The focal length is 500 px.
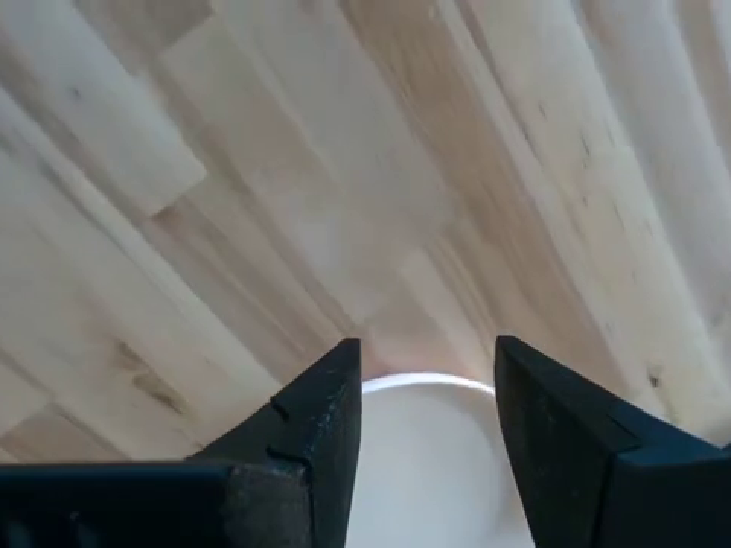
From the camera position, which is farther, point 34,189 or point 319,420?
point 34,189

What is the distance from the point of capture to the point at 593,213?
0.847 ft

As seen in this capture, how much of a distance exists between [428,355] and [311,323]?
68 millimetres

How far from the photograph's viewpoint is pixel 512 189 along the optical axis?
248 mm

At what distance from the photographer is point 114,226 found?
0.748 ft

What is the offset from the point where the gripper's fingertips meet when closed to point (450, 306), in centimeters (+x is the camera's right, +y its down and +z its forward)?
(3.1, -0.1, 15.7)

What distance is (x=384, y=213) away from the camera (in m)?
0.243

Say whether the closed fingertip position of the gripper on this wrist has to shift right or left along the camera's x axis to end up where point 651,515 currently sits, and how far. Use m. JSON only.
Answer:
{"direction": "right", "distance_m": 0.017}

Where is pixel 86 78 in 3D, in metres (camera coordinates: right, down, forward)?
(-0.115, -0.080, 0.206)

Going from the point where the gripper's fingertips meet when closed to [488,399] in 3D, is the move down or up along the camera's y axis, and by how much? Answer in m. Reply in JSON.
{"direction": "down", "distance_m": 0.056}

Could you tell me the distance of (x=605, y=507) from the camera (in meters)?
0.062

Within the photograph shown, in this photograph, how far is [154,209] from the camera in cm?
22.8

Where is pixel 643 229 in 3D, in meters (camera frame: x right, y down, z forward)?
(0.153, -0.025, 0.265)

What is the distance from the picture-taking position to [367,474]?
0.978 ft

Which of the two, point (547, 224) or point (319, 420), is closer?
point (319, 420)

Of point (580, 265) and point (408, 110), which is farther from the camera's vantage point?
point (580, 265)

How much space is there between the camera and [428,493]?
1.019ft

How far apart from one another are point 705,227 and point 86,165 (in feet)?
1.046

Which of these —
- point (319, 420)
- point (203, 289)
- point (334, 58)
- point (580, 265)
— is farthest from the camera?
point (580, 265)

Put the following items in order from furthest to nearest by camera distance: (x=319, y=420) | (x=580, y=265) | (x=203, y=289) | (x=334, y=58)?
(x=580, y=265) > (x=203, y=289) > (x=334, y=58) > (x=319, y=420)

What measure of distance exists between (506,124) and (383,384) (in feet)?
0.480

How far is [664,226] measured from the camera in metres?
0.266

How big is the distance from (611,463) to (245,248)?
0.668 ft

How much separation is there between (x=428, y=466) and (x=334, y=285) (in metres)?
0.136

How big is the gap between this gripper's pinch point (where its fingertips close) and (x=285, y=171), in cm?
14.7

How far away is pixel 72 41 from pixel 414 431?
0.255 m

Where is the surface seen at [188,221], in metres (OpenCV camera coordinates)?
(-0.082, -0.024, 0.232)
